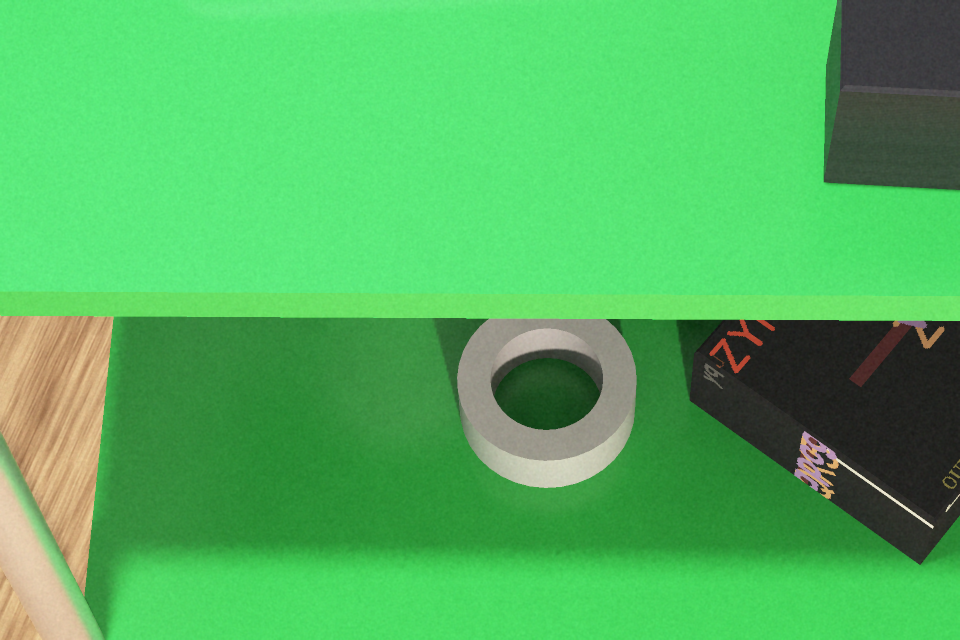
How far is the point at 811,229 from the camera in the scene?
0.483m

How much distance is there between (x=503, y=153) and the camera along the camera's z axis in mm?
494

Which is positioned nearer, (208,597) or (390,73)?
(390,73)

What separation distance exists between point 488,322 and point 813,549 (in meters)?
0.112

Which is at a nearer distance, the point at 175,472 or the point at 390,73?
the point at 390,73

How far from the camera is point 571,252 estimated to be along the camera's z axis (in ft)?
1.583

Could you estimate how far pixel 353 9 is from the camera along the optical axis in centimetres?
51.1

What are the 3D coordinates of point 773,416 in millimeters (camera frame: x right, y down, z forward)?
(81, 27, 668)

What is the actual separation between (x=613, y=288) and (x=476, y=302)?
0.090 feet

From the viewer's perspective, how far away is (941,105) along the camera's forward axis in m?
0.458

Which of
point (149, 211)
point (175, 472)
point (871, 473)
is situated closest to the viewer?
point (149, 211)

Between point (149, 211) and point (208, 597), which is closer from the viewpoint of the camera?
point (149, 211)

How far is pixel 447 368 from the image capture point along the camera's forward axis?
0.708 meters

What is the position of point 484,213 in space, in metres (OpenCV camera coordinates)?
(0.001, -0.022, 0.487)

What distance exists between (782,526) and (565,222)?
222 millimetres

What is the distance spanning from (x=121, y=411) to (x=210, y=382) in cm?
2.7

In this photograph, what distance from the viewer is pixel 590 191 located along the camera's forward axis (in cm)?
48.9

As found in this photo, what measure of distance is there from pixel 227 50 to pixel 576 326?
209 millimetres

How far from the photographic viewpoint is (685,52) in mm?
504

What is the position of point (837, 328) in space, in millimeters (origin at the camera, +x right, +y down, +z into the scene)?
(100, 2, 674)

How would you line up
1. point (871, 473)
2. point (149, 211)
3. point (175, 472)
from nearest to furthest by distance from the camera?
point (149, 211) → point (871, 473) → point (175, 472)

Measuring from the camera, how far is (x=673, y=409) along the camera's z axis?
0.700 meters

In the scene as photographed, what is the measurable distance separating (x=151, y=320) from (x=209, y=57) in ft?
0.731
